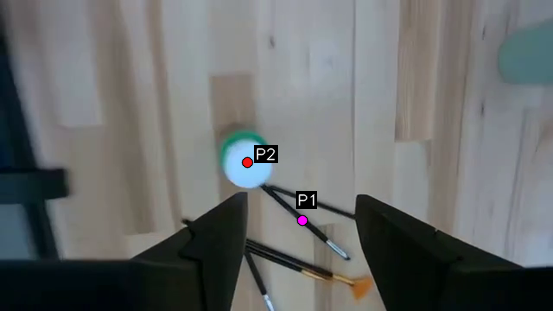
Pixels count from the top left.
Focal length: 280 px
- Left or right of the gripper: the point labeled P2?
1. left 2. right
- 1. left
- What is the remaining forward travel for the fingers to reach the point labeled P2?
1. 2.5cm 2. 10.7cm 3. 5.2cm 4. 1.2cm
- 3. 5.2cm
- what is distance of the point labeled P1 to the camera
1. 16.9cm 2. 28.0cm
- 2. 28.0cm
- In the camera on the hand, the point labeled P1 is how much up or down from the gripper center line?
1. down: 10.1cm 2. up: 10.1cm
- 1. down: 10.1cm
